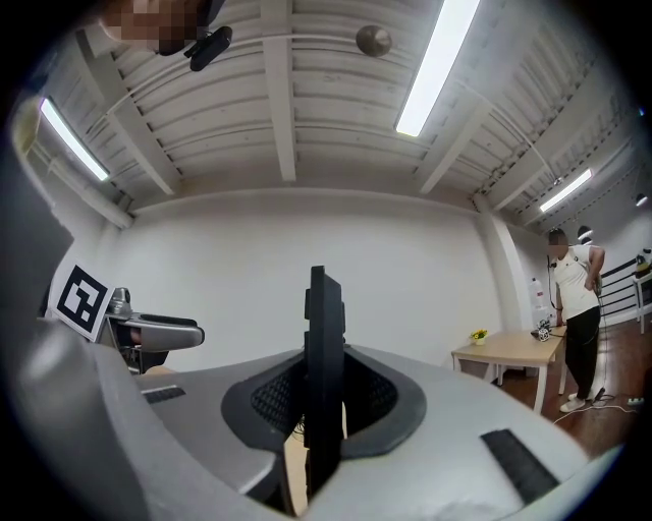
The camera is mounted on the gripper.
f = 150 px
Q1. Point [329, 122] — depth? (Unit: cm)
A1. roughly 122.9 centimeters

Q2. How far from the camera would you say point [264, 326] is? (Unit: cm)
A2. roughly 121.9 centimeters

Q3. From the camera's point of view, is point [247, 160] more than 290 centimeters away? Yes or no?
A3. no

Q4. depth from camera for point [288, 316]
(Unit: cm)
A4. roughly 126.6 centimeters

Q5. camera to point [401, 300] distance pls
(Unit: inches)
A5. roughly 55.7 inches

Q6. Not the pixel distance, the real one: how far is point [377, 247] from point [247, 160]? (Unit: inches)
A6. roughly 71.5 inches

